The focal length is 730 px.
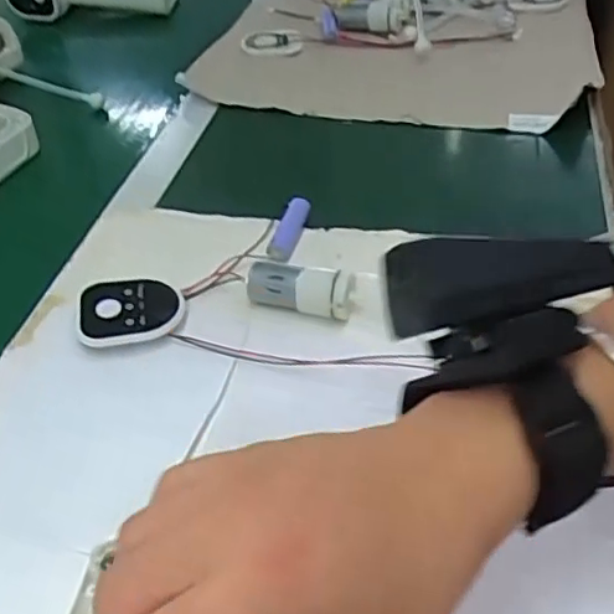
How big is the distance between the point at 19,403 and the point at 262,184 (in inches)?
13.64

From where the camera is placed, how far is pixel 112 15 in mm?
827

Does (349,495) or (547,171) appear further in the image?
(547,171)

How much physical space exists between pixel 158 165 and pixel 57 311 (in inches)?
11.12

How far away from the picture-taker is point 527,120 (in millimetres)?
551

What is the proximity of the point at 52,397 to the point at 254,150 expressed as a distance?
332 mm

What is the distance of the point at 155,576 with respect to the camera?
200 millimetres

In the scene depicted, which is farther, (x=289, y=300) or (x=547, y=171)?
(x=547, y=171)

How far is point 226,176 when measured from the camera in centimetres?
65.6

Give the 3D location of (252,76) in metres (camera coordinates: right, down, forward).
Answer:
(-0.051, -0.218, 0.694)

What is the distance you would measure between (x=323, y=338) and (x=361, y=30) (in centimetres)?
41.4

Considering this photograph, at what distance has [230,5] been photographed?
2.989 feet

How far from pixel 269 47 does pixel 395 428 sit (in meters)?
0.529

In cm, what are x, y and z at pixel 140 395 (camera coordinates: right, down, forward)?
(-8.4, 4.4, 36.7)

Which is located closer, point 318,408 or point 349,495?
point 349,495

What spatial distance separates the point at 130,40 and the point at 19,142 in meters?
0.334

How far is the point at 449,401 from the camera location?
231 mm

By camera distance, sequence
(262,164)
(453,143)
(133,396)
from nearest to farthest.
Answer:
(133,396), (453,143), (262,164)

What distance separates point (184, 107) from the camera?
2.027 feet

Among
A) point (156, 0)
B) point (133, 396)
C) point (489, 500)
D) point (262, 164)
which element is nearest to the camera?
point (489, 500)

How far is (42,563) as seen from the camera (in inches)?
11.82

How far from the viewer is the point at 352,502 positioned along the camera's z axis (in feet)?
0.672

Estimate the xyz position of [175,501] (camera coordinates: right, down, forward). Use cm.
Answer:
(-4.0, 5.9, 22.1)
